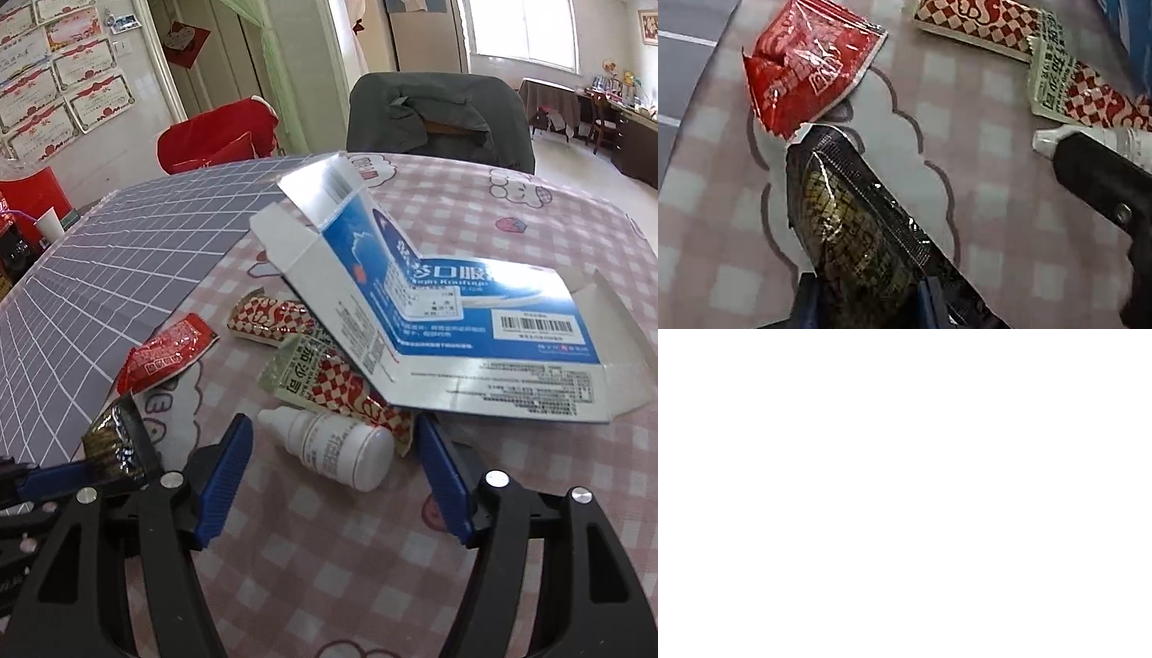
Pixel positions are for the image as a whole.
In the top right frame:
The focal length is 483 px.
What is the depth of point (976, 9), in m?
0.178
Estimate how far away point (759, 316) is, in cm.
12.5
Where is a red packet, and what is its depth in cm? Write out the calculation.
Location: (810, 65)
Edge pixels: (763, 30), (846, 97)
Apparent span = sqrt((846 - 763)^2 + (97 - 30)^2) = 107 px
Physical span ≈ 3.5 cm
Distance = focal length * physical span / apparent span = 483 * 3.5 / 107 = 15.8 cm
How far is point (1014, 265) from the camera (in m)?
0.147
